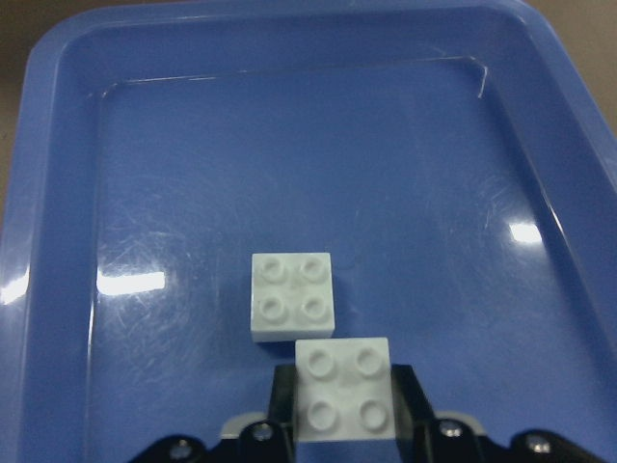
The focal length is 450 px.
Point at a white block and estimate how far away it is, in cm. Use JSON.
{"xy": [292, 304], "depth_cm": 17.3}
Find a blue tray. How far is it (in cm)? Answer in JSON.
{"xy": [425, 142], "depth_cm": 23.6}
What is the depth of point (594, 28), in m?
0.286
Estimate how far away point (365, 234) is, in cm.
21.0
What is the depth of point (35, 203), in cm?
17.8
